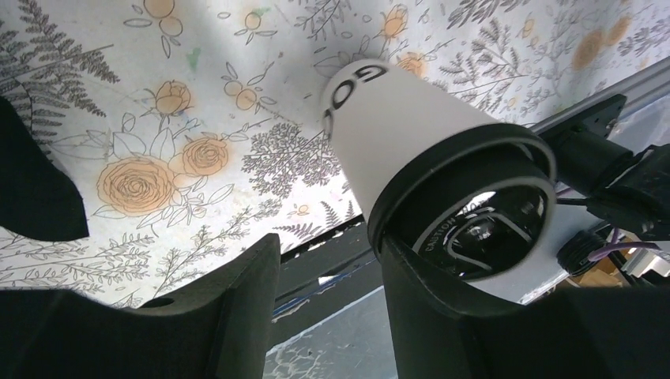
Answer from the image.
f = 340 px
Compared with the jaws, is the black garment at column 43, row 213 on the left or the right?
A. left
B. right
A

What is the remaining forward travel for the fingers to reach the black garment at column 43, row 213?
13 mm

